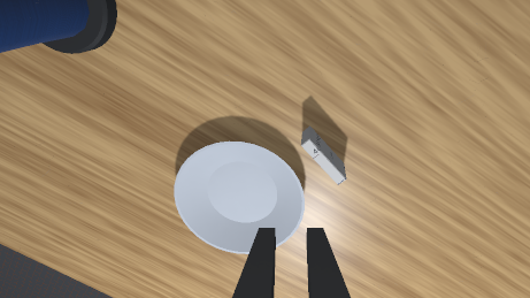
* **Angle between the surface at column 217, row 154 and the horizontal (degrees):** 34°
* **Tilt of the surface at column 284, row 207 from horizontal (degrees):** 32°
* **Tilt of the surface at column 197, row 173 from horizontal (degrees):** 34°
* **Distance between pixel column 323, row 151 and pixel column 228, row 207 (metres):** 0.144 metres
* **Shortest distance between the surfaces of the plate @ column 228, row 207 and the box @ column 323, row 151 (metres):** 0.029 metres
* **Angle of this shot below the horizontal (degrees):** 65°
